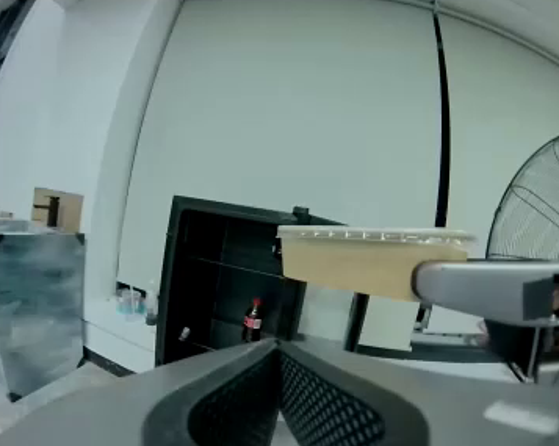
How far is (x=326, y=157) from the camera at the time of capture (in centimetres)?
110.6

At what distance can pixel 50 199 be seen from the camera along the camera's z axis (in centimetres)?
100.3

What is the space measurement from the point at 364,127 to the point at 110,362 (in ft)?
6.185

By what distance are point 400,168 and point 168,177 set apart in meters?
1.200

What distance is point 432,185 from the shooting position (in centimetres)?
103.8

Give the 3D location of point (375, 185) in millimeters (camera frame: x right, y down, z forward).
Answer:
(451, -178, 1074)

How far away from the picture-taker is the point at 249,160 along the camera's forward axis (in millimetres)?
1155

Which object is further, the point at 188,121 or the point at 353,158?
the point at 188,121

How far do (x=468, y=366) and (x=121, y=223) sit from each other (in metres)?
2.201

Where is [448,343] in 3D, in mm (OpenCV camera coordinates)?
(918, 647, 1050)

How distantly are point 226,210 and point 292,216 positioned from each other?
16.9 cm

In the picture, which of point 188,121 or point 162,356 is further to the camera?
point 188,121

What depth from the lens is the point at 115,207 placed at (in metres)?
1.198

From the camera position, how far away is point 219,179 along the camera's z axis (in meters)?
1.174

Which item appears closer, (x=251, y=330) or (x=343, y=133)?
(x=251, y=330)

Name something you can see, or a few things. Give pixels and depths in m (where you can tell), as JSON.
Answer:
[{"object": "fridge", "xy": [221, 282], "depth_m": 0.898}, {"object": "container", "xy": [368, 258]}]

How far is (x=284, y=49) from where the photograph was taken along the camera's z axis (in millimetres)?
1146

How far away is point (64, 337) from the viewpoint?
920 millimetres
